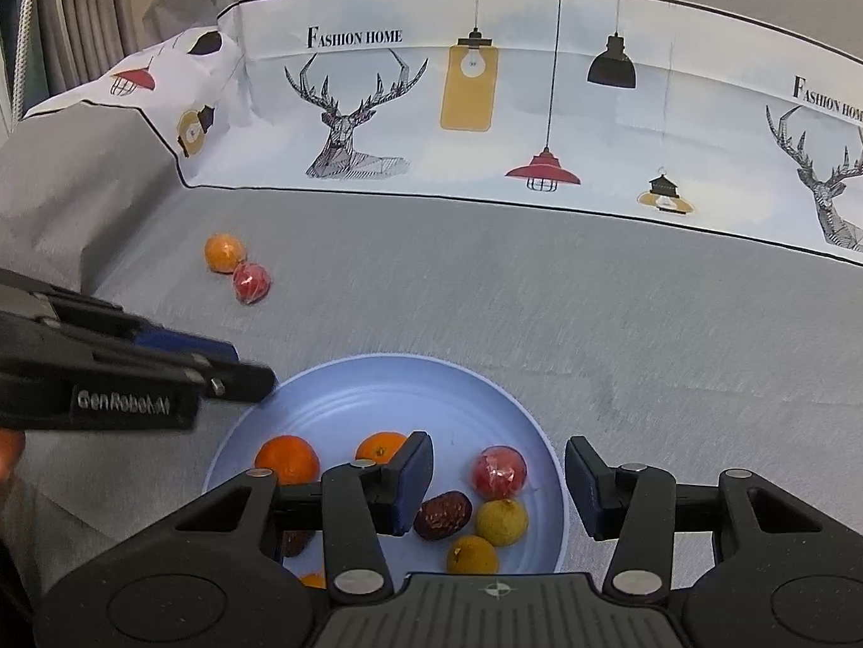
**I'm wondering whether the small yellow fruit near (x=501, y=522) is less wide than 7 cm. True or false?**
true

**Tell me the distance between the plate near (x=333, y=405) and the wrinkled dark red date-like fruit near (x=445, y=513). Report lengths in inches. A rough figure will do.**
4 in

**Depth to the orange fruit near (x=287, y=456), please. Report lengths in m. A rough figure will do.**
0.23 m

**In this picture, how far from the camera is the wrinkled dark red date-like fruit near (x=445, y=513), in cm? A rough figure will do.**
23 cm

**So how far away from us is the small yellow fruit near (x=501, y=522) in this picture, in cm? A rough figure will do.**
22 cm

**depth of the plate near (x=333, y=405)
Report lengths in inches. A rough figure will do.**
11 in

